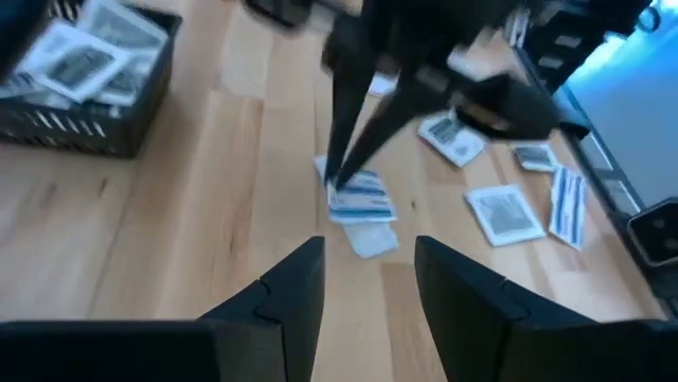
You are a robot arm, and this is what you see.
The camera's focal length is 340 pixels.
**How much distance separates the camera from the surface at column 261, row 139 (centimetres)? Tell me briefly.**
27.1 centimeters from the camera.

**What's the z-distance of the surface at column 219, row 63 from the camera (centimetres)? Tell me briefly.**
Estimated at 31.0 centimeters.

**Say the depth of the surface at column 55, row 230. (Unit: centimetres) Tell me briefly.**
Around 19.7 centimeters.

